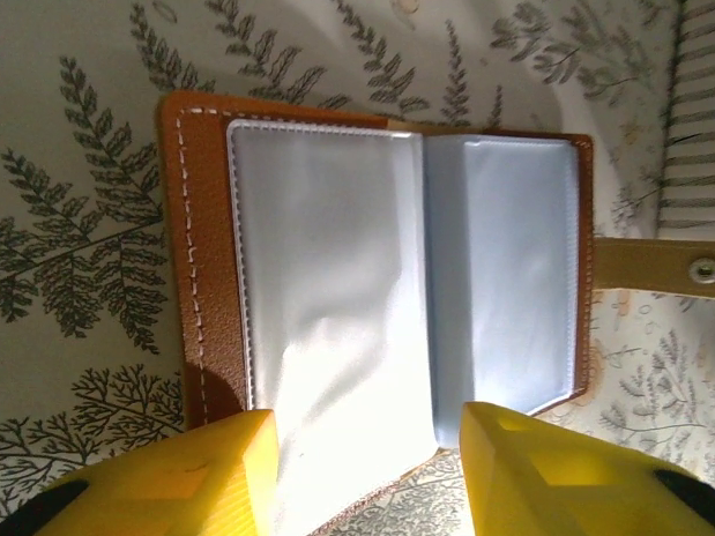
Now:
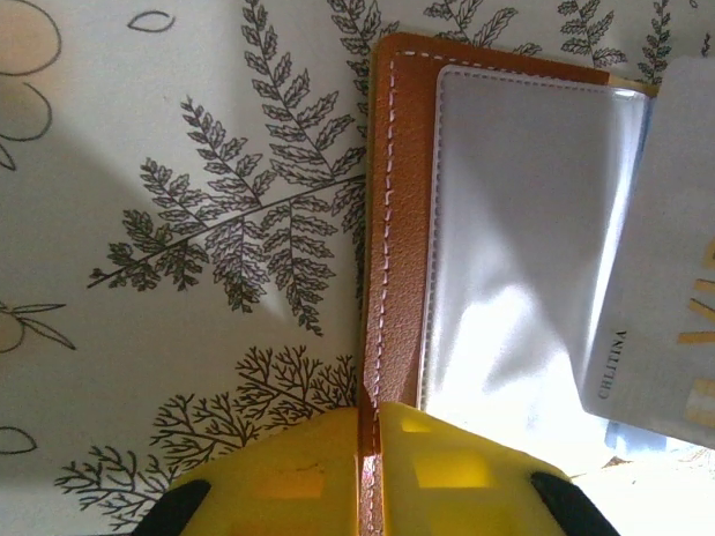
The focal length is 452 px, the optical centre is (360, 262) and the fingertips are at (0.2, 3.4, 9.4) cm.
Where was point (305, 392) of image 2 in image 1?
[145, 406]
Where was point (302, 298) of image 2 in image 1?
[136, 322]
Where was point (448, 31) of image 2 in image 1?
[262, 88]
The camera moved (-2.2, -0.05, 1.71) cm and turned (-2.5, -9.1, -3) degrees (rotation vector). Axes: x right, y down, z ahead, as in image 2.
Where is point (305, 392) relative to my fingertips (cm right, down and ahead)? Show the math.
Match in image 1: (145, 406)
Lens distortion: small
Without the rotation = (145, 406) rotated by (2.5, 9.1, 3) degrees = (223, 368)
Parallax in x = 223 − 305 = -82 px
Pixels from centre = 223 − 360 = -137 px
Depth = (focal length × move right − pixels from centre × move ahead) ÷ parallax = (452 × (-2.2) − (-137) × 1.71) ÷ (-82) = (-994.4 − (-234.27)) ÷ (-82) = -760.13 ÷ (-82) = 9.3 cm
Right of the camera = (x − centre x) × depth ÷ focal length = (305 − 360) × 9.3 ÷ 452 = -1.1 cm
Down from the camera = (y − centre y) × depth ÷ focal length = (392 − 262) × 9.3 ÷ 452 = 2.7 cm
From the fingertips = (right, down, depth) − fingertips = (-1.1, 2.7, 9.3) − (0.2, 3.4, 9.4) = (-1.3, -0.7, -0.1) cm
Would the fingertips close on that exact spot? yes
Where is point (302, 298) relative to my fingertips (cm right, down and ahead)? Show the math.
Match in image 1: (136, 322)
Lens distortion: small
Without the rotation = (136, 322) rotated by (2.5, 9.1, 3) degrees = (218, 290)
Parallax in x = 218 − 302 = -84 px
Pixels from centre = 218 − 360 = -142 px
Depth = (focal length × move right − pixels from centre × move ahead) ÷ parallax = (452 × (-2.2) − (-142) × 1.71) ÷ (-84) = (-994.4 − (-242.82)) ÷ (-84) = -751.58 ÷ (-84) = 8.9 cm
Right of the camera = (x − centre x) × depth ÷ focal length = (302 − 360) × 8.9 ÷ 452 = -1.1 cm
Down from the camera = (y − centre y) × depth ÷ focal length = (298 − 262) × 8.9 ÷ 452 = 0.7 cm
From the fingertips = (right, down, depth) − fingertips = (-1.1, 0.7, 8.9) − (0.2, 3.4, 9.4) = (-1.3, -2.7, -0.5) cm
Would the fingertips close on that exact spot? no
